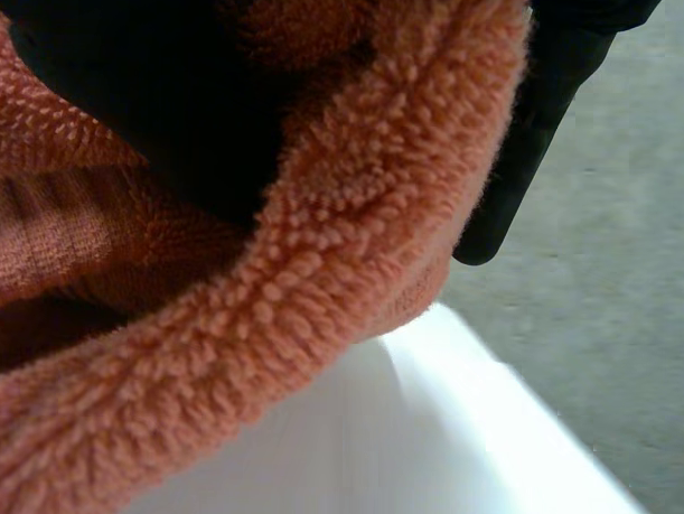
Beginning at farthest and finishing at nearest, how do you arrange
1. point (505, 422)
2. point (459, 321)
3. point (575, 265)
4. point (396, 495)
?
point (575, 265)
point (459, 321)
point (505, 422)
point (396, 495)

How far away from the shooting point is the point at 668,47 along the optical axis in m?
0.45

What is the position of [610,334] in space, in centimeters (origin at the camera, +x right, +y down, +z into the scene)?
(31.2, 9.0, 51.2)

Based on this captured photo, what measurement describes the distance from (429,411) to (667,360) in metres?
0.46

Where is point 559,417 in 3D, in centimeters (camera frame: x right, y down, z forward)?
(26.3, 19.4, 53.4)

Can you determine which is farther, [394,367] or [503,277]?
[503,277]

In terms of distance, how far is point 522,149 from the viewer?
12.6 centimetres

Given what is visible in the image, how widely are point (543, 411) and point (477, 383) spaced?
3.8 centimetres

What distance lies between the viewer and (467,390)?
0.25m

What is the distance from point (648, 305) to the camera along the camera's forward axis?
50.6 cm

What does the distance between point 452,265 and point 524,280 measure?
0.08 metres

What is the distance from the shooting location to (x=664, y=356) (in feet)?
1.71

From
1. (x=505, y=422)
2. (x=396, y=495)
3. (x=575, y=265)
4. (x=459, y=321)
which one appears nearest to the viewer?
(x=396, y=495)

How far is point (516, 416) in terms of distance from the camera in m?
0.24

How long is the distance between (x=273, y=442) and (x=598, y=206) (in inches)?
18.09

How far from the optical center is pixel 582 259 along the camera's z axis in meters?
0.49

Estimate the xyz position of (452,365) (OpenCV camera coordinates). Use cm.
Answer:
(7.1, 7.0, 28.5)

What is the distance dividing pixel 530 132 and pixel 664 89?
1.508 ft

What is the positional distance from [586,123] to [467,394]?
35.9 centimetres

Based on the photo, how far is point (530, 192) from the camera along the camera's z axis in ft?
1.56

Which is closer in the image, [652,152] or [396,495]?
[396,495]

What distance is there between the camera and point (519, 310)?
1.649ft

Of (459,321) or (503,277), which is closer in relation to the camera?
(459,321)
